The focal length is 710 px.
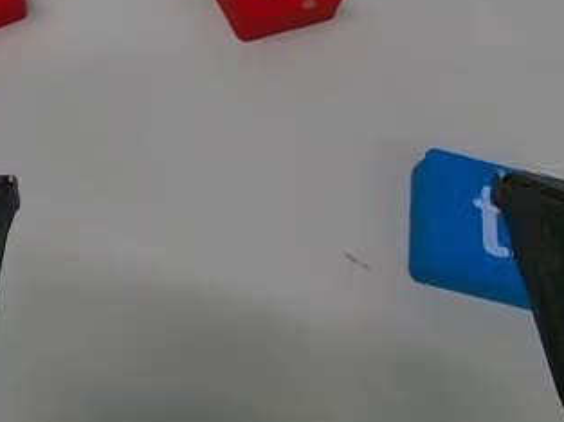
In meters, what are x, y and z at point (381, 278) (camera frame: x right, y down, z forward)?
(0.022, 0.015, 0.169)

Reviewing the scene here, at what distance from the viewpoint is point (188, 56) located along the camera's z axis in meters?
0.18

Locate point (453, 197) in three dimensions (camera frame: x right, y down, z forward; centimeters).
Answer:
(3.9, -0.4, 17.3)

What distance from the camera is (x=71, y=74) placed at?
0.17 meters

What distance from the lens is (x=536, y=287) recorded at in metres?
0.10

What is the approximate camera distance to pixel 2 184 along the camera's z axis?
0.09m

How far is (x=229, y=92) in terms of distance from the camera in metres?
0.18

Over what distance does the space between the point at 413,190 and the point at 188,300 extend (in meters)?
0.06

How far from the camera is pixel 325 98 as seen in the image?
0.618ft

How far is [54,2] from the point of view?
0.576 ft

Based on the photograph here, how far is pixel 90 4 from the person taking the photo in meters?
0.18

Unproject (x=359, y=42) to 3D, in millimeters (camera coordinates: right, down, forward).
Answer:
(21, -47, 200)

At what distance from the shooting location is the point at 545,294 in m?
0.10
